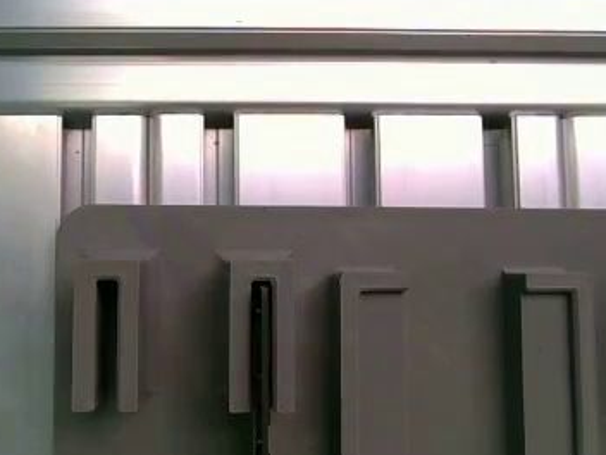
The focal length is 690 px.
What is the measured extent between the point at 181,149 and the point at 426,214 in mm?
69

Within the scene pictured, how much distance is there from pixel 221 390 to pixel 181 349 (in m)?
0.01

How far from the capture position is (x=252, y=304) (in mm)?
161

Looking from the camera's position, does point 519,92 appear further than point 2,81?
Yes

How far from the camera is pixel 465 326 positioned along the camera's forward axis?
0.19 m

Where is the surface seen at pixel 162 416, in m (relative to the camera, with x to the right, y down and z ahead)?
(-0.037, 0.049, 0.176)

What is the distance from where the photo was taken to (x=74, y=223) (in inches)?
6.89

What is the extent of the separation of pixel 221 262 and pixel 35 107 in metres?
0.07

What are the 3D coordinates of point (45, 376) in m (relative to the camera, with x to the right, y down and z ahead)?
(-0.068, 0.040, 0.175)

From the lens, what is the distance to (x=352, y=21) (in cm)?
19.4

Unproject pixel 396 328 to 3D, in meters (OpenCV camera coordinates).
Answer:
(0.023, 0.026, 0.179)

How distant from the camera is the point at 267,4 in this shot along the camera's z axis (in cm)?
19.1

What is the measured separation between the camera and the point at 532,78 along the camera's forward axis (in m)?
0.20

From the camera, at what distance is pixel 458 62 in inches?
7.94

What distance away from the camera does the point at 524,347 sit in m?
0.18

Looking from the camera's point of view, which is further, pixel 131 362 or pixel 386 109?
pixel 386 109

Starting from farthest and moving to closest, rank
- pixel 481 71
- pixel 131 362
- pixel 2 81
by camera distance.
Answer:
pixel 481 71
pixel 2 81
pixel 131 362

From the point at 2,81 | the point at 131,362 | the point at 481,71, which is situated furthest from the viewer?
the point at 481,71

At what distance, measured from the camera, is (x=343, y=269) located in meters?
0.19

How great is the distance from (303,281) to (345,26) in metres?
0.07

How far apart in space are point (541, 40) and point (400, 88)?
1.74 inches

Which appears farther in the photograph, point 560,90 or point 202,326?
point 560,90

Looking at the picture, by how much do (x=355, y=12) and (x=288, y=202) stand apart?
0.06 meters
